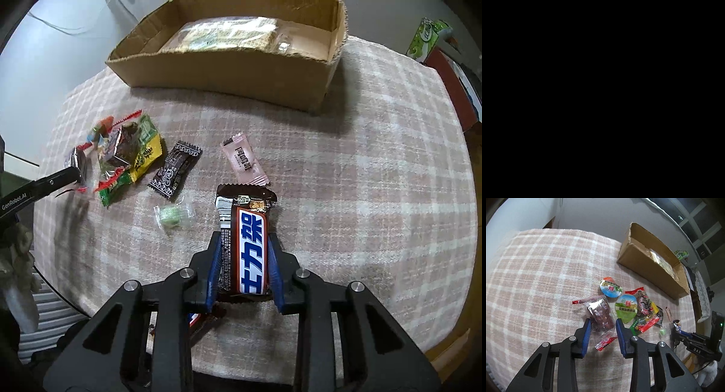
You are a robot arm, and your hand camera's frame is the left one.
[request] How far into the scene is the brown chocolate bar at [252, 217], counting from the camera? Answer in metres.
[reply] The camera sees the brown chocolate bar at [252, 217] at a depth of 0.109 metres.
